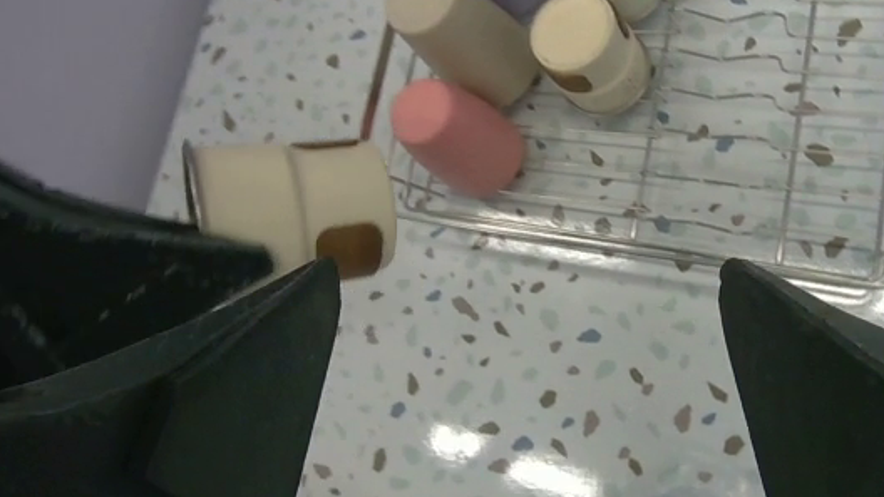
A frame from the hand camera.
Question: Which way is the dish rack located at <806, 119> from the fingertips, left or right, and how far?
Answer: That's 0.212 m right.

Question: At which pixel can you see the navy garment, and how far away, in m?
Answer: I can't spot any navy garment.

